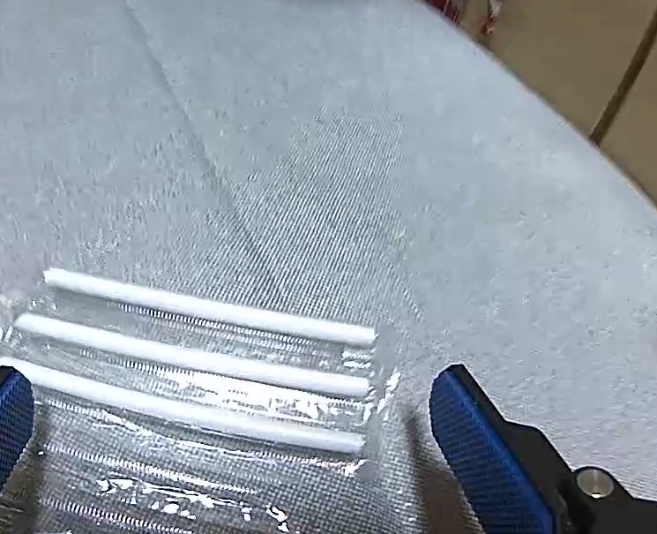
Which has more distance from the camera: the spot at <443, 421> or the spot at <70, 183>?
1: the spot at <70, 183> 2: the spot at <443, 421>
1: the spot at <70, 183>
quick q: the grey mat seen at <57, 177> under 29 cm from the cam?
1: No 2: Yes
2: Yes
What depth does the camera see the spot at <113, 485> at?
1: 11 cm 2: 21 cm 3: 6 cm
1: 11 cm
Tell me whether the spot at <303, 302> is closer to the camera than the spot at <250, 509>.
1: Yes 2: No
2: No
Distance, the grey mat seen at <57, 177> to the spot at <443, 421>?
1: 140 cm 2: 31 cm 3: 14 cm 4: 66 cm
3: 14 cm
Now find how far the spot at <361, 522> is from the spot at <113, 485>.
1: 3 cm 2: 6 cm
2: 6 cm
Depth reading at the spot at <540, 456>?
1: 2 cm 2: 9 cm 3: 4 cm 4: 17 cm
2: 9 cm
